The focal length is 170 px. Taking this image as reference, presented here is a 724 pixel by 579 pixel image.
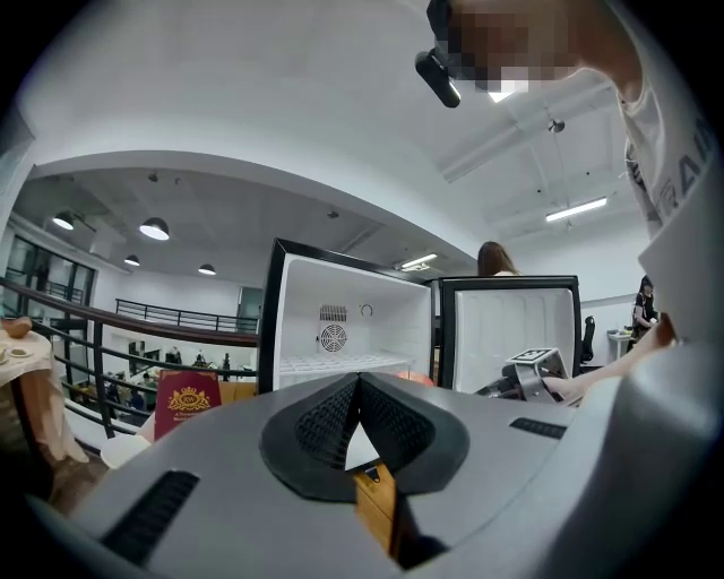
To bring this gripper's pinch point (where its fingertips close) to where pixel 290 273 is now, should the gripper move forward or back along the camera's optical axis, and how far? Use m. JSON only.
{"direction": "forward", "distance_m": 0.203}

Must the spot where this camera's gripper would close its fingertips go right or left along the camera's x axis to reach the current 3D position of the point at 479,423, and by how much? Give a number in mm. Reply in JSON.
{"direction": "right", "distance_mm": 37}

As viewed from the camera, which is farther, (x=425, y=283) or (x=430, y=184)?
(x=430, y=184)

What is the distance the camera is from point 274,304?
234mm

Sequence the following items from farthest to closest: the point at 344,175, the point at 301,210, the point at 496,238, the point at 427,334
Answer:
1. the point at 496,238
2. the point at 301,210
3. the point at 344,175
4. the point at 427,334

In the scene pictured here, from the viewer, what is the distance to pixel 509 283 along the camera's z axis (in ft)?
1.12

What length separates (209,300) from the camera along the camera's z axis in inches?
181.73

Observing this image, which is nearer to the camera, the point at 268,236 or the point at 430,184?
the point at 430,184

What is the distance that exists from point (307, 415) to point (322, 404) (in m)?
0.01

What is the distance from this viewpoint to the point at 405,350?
47.3 centimetres

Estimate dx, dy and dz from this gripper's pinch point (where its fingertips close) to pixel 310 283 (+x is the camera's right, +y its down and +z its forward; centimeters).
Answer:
(-11.8, -7.1, 27.5)

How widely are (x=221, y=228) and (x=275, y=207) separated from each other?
64.33 inches

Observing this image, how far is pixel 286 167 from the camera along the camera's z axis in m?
1.04

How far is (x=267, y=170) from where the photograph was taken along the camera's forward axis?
0.99m

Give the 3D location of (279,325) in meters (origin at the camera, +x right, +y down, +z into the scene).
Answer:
(-0.115, 0.050, 0.237)

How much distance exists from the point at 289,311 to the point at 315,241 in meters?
3.67

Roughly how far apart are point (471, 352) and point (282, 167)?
1480 millimetres

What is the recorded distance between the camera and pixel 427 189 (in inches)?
79.53

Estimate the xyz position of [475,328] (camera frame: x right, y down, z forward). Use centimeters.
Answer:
(28.9, 9.2, 36.7)

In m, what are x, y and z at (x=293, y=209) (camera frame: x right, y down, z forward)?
(-1.146, -1.448, 2.765)

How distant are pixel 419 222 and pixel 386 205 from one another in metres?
0.49

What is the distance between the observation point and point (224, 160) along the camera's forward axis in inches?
32.75

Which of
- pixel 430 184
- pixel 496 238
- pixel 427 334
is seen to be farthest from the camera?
pixel 496 238

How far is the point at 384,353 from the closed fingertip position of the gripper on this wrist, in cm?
44.4

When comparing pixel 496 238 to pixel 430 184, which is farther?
pixel 496 238

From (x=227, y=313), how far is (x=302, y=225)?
420.2cm

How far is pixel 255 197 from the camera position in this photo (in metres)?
2.38
